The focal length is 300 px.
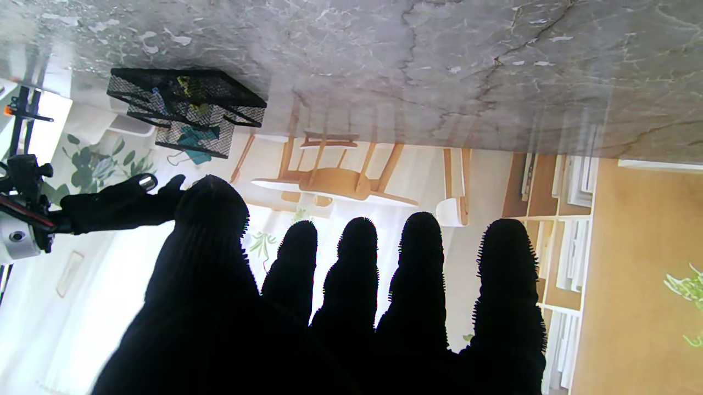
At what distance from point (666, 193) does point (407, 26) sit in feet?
1.409

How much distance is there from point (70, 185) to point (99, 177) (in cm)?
9.7

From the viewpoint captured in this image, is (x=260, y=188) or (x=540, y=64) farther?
(x=260, y=188)

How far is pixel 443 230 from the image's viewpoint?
1.599 ft

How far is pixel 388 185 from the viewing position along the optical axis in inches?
21.80

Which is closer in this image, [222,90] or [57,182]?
[222,90]

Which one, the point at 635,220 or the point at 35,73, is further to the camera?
the point at 35,73

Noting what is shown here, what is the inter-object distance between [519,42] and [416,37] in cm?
7.2

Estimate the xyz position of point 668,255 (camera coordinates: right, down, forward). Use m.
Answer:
(0.408, 0.067, 0.369)

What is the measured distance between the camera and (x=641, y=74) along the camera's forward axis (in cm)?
21.7

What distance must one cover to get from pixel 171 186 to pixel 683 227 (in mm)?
676

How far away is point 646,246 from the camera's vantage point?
0.379 m

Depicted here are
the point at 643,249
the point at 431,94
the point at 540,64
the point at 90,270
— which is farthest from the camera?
the point at 90,270

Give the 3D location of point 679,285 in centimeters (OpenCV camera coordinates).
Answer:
(40.9, 10.2, 35.7)

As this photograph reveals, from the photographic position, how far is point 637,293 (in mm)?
368

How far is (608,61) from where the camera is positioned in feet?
0.690

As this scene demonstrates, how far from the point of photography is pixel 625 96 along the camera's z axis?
0.251 metres

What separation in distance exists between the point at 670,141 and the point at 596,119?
103 mm

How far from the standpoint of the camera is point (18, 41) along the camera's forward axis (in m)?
0.392

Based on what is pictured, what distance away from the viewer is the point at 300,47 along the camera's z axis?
0.274 m

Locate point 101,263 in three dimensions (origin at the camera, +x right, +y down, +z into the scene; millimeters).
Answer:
(-704, 179, 866)

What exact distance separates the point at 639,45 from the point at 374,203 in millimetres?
401

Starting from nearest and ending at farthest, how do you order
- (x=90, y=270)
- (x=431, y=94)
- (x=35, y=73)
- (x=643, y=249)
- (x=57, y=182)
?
1. (x=431, y=94)
2. (x=643, y=249)
3. (x=35, y=73)
4. (x=90, y=270)
5. (x=57, y=182)
